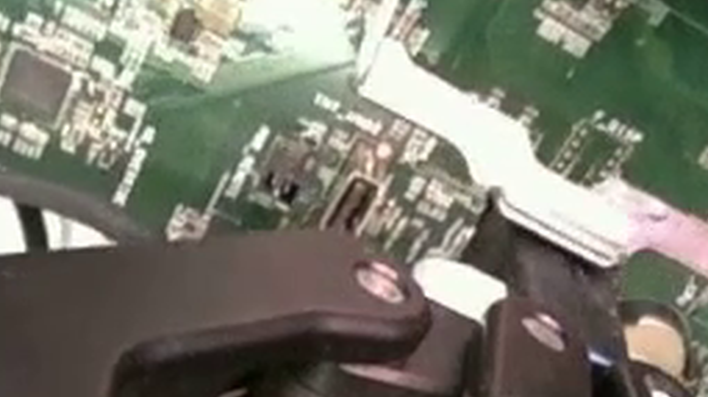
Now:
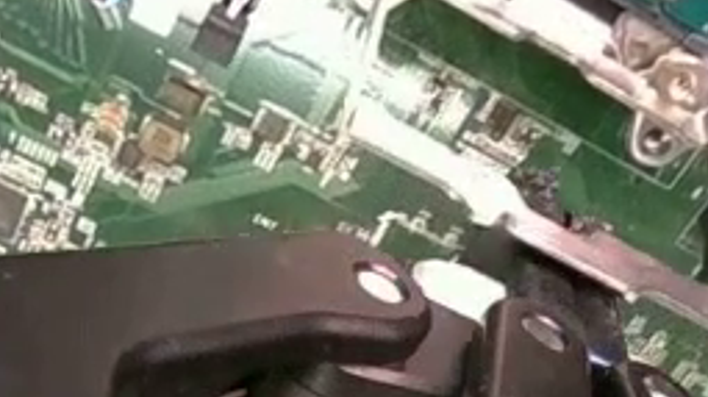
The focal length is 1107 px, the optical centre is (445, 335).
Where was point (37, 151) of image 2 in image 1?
[84, 23]
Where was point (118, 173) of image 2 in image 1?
[170, 48]
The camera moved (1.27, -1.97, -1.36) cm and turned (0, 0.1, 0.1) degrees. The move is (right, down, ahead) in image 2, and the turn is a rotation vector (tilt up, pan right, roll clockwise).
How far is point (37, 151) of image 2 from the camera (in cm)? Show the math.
In image 1: (84, 23)
Lens distortion: small
Corrected for the turn = (84, 23) rotated by (0, -0.1, -0.1) degrees = (81, 23)
Disparity in y = 23 - 151 = -128 px
Pixels from centre = 23 - 335 = -312 px
Depth = (focal length * move down - pixels from centre * move ahead) / disparity = (1107 * (-1.97) - (-312) * (-1.36)) / (-128) = (-2180.79 - 424.32) / (-128) = -2605.11 / (-128) = 20.4 cm
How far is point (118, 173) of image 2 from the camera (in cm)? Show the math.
In image 1: (170, 48)
Lens distortion: small
Corrected for the turn = (170, 48) rotated by (0, -0.1, -0.1) degrees = (167, 48)
Disparity in y = 48 - 173 = -125 px
Pixels from centre = 48 - 335 = -287 px
Depth = (focal length * move down - pixels from centre * move ahead) / disparity = (1107 * (-1.97) - (-287) * (-1.36)) / (-125) = (-2180.79 - 390.32) / (-125) = -2571.11 / (-125) = 20.6 cm
